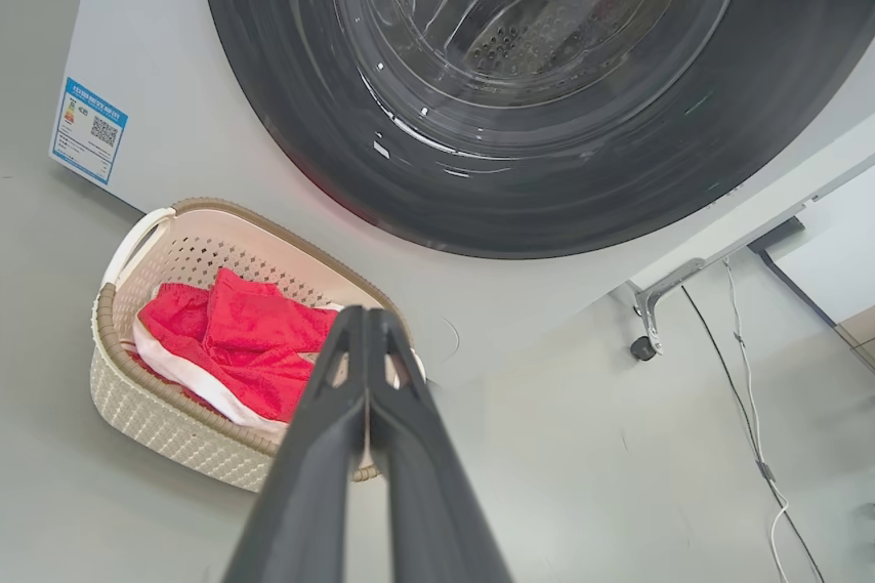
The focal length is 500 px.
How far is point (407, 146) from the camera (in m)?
0.440
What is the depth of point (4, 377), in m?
0.429
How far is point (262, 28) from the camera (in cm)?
39.1
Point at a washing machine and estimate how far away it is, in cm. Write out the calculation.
Pixel: (486, 73)
Opposite edges: (52, 132), (847, 132)
Apparent size = 847 - 52 = 795 px
True size: about 73.8 cm
Distance from the camera = focal length * true size / apparent size = 500 * 73.8 / 795 = 46.4 cm
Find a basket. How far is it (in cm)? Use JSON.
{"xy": [195, 237], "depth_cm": 50.4}
